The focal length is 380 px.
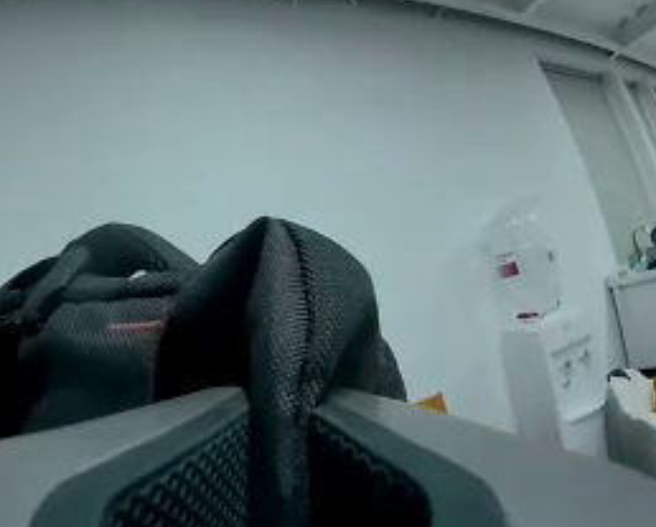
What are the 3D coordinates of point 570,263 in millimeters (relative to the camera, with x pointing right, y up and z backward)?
(1168, -28, -1723)

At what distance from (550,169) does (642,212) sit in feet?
4.023

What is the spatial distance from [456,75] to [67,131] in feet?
5.284

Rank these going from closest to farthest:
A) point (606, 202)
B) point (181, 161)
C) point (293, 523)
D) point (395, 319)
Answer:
point (293, 523)
point (181, 161)
point (395, 319)
point (606, 202)

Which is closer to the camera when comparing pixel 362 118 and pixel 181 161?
pixel 181 161

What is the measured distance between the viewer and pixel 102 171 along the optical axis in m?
0.909

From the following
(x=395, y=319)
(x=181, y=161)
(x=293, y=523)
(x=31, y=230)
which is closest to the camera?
(x=293, y=523)

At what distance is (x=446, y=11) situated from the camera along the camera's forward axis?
1.697m

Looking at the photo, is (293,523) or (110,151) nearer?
(293,523)

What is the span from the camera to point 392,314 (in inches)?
49.02

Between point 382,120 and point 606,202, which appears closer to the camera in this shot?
point 382,120

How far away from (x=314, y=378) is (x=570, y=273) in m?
1.979

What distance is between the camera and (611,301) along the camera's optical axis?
6.060ft

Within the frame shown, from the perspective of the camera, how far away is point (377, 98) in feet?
4.522

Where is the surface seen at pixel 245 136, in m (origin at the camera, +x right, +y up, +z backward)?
(-0.253, 0.391, -1.114)

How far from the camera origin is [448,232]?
140.5cm

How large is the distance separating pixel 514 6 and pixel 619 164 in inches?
52.61

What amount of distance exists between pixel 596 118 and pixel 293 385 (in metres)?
3.064

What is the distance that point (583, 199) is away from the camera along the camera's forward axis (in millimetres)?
1880

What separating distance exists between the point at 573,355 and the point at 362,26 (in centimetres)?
144.1

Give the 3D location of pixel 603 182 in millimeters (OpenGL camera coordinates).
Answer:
(1756, 456, -2146)

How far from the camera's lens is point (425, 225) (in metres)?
1.363

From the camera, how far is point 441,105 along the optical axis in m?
1.519
